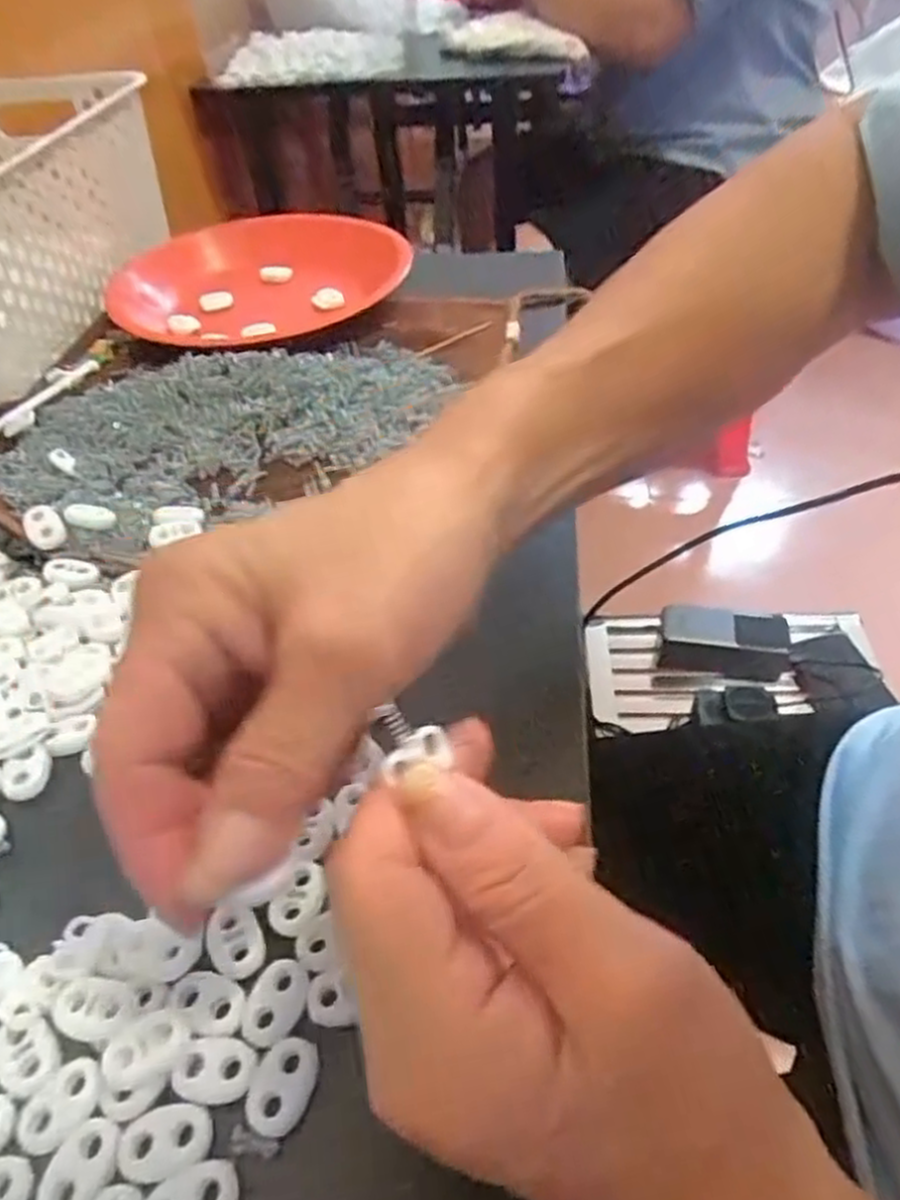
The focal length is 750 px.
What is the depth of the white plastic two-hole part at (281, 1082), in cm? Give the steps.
Opposite edges: (300, 1037), (262, 1137)
True size ≈ 2.8 cm
Apparent size = sqrt((300 - 262)^2 + (1137 - 1037)^2) = 107 px
Depth = focal length * true size / apparent size = 750 * 2.8 / 107 = 19.6 cm
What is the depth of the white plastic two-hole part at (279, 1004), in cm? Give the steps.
Opposite edges: (298, 962), (254, 1047)
True size ≈ 2.7 cm
Apparent size = sqrt((298 - 254)^2 + (1047 - 962)^2) = 96 px
Depth = focal length * true size / apparent size = 750 * 2.7 / 96 = 21.1 cm
